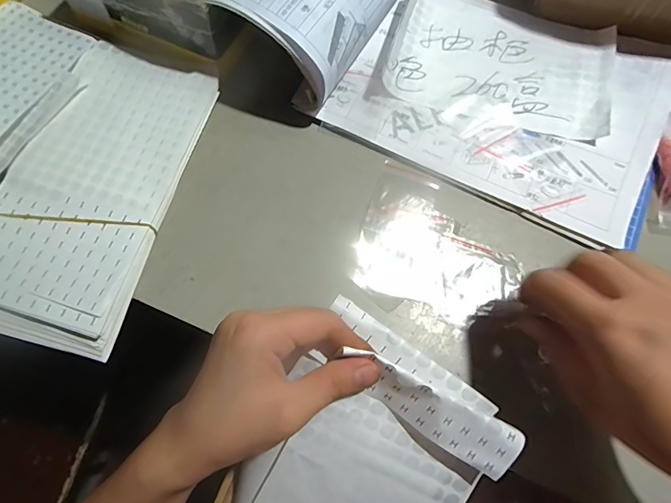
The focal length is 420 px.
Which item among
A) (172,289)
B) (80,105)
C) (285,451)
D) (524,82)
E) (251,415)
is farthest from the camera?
(524,82)

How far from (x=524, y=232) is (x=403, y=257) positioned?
10.0 cm

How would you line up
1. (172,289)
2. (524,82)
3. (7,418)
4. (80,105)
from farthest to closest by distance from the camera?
(7,418)
(524,82)
(80,105)
(172,289)

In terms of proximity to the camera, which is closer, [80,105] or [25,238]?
[25,238]

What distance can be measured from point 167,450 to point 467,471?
194 mm

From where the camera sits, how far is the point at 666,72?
0.396 m

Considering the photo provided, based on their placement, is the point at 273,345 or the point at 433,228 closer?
the point at 273,345

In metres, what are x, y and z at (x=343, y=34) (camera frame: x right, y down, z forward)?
(0.005, -0.173, 0.332)

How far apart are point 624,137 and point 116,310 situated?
433 mm

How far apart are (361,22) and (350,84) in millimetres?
52

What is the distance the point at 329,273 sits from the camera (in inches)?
12.60

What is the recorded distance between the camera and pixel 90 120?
0.333 m

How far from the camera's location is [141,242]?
0.302m

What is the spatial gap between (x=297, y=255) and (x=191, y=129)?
0.460 feet

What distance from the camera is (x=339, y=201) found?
1.110 feet

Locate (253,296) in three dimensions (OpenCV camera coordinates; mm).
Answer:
(-64, 34, 313)

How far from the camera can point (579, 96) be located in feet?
1.286

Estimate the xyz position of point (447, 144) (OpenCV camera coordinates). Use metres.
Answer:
(0.094, -0.092, 0.369)

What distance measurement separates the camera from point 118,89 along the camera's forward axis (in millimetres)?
349

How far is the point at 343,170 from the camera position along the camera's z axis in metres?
0.351

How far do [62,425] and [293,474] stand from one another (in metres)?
0.443

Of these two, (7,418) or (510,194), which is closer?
(510,194)

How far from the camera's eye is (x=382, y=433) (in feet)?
0.912
